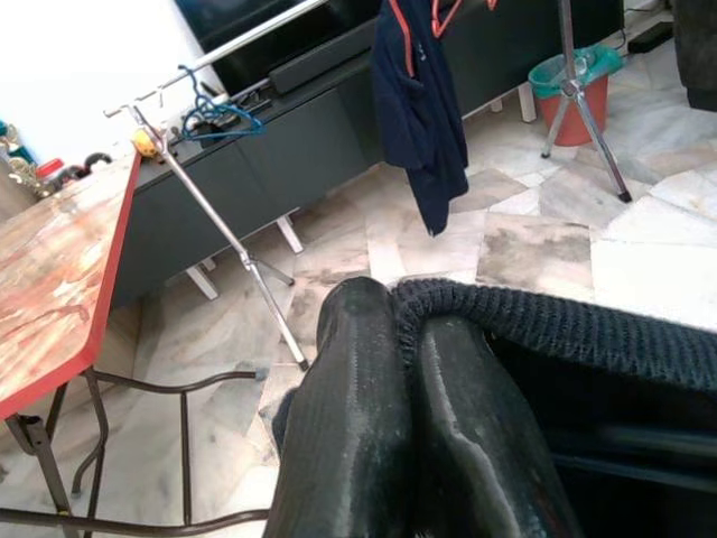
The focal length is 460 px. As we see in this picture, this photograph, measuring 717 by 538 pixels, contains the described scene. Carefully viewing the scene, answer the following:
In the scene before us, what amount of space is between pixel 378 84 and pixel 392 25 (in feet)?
0.441

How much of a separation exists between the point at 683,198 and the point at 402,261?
78.3cm

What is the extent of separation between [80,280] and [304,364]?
718 mm

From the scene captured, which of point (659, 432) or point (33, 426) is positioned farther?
point (33, 426)

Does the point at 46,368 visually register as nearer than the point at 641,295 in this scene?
Yes

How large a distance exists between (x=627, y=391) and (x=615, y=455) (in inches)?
0.53

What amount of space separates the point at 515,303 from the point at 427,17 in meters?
1.164

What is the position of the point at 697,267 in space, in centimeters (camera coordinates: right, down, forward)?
(76.7, 0.5, 103.2)

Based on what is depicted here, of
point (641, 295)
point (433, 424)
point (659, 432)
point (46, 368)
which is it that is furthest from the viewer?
point (641, 295)

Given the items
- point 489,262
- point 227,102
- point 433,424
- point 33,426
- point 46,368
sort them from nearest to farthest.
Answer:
point 433,424 < point 46,368 < point 33,426 < point 489,262 < point 227,102

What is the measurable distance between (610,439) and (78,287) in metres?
0.659

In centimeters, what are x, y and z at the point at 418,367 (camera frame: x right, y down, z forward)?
(0.9, 1.6, 7.2)

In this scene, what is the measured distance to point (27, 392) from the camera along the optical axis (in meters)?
0.461

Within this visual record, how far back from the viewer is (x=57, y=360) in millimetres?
472

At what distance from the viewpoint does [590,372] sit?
3.64 inches

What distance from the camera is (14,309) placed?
0.623 meters

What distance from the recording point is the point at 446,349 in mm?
72

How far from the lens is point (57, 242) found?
2.603 feet

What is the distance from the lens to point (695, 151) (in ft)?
4.305

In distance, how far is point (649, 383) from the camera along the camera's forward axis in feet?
0.299

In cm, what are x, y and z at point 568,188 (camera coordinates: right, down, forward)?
(63.7, -23.8, 140.0)

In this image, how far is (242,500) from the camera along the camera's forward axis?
3.322 ft

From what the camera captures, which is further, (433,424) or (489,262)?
(489,262)
